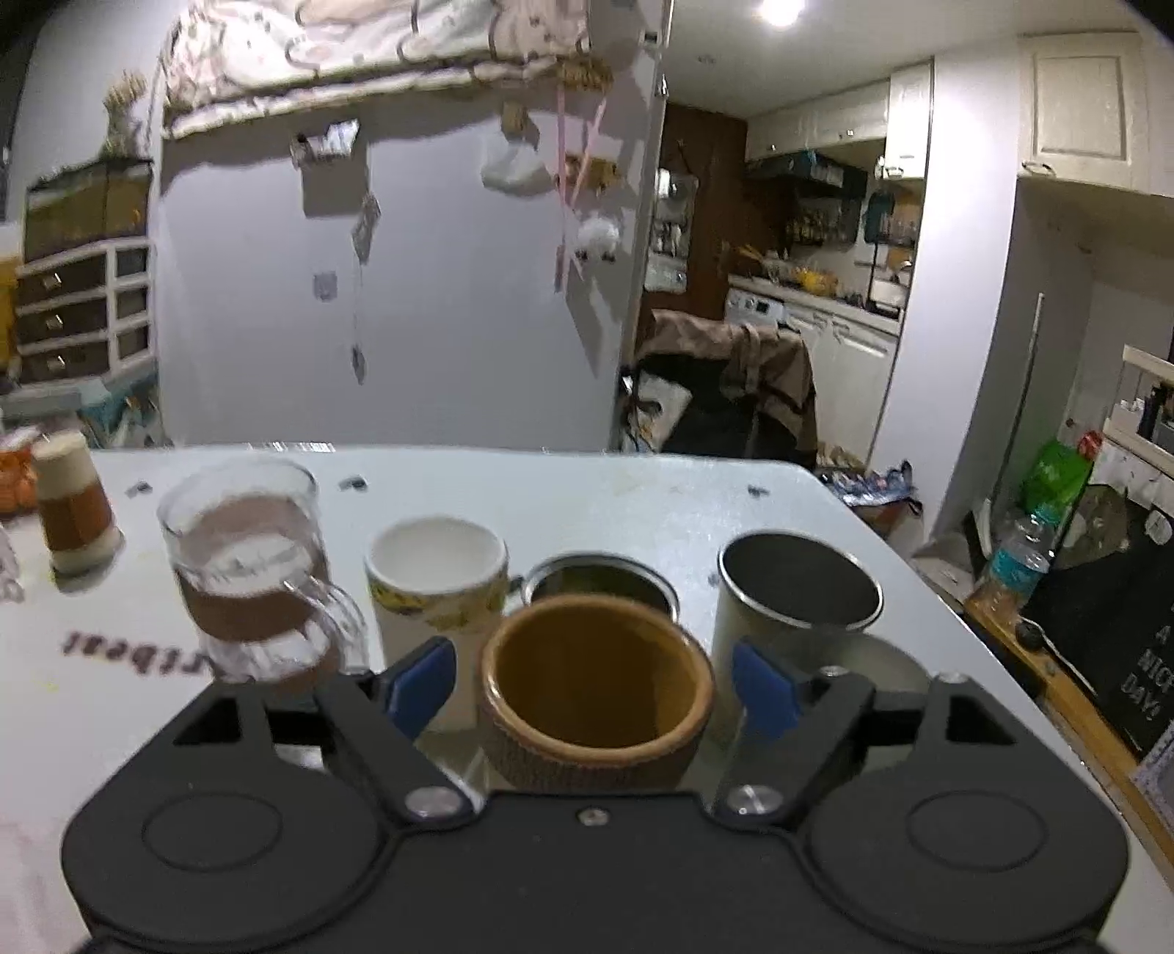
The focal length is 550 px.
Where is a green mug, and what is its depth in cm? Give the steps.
Location: (602, 580)
Endpoints: (527, 573), (676, 590)
Size in pixels = √((676 - 527)² + (590 - 573)²) = 150 px
Actual size ≈ 7.2 cm
Distance = focal length · actual size / size in pixels = 550 · 7.2 / 150 = 26.4 cm
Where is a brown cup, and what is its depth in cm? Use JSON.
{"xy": [596, 683], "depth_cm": 19.1}
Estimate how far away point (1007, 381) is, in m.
1.26
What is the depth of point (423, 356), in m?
1.10
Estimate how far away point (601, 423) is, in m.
1.24
